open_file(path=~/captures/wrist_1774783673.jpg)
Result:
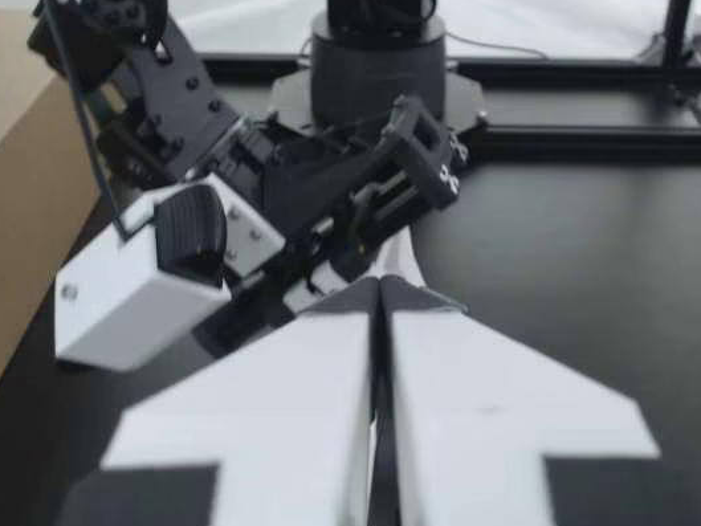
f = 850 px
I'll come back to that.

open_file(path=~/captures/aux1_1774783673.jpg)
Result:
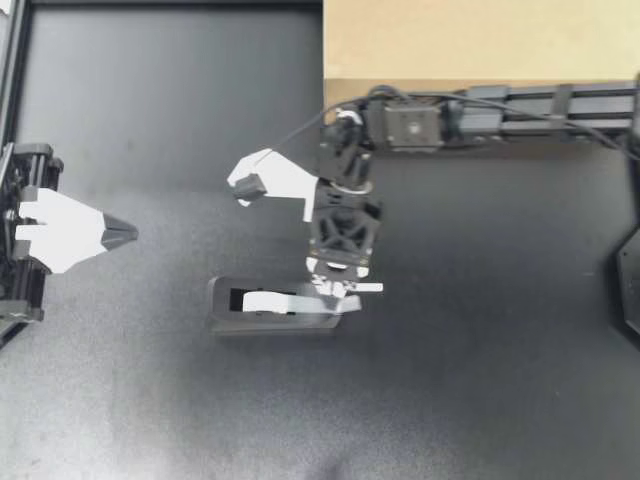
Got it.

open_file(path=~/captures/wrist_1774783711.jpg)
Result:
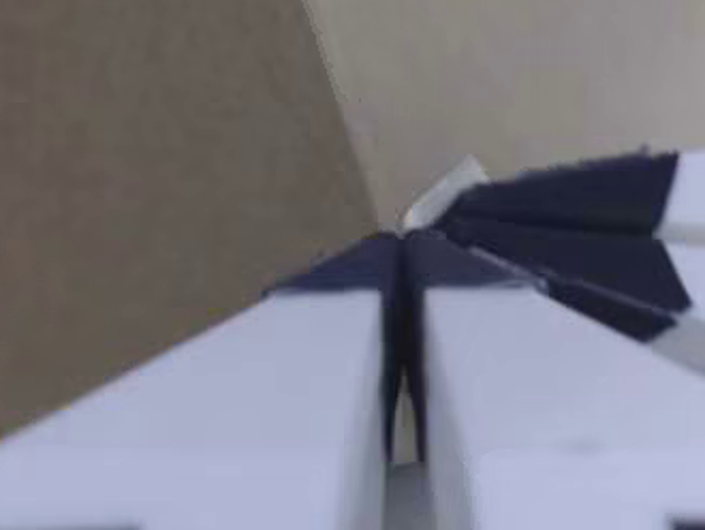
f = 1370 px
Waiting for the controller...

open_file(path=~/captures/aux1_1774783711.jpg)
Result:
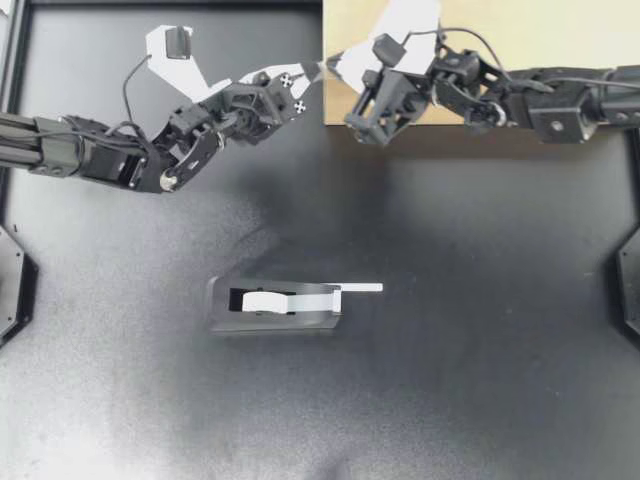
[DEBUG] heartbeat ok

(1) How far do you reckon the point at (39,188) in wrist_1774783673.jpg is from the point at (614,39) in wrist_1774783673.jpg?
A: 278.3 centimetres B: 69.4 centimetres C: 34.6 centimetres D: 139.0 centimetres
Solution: B
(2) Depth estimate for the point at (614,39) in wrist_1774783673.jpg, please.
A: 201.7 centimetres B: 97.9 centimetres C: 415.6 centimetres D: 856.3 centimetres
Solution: B
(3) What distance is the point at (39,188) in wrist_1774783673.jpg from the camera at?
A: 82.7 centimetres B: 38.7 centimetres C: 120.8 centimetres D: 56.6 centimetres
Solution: D
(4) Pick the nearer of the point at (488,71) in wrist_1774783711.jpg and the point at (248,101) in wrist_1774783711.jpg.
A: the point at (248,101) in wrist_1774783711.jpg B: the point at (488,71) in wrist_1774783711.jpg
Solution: A
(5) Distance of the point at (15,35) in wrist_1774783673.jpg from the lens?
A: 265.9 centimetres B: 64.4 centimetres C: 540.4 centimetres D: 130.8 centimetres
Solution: B
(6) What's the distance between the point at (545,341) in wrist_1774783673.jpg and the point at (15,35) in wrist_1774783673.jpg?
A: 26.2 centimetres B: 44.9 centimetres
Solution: B
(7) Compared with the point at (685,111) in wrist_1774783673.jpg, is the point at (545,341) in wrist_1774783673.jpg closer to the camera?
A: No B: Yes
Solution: B
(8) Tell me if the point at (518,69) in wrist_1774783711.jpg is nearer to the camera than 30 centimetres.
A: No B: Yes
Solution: B
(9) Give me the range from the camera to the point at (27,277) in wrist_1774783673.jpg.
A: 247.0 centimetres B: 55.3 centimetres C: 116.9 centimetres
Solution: B
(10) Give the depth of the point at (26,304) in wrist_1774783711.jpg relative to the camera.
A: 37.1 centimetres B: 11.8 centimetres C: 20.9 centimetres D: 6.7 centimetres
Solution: C
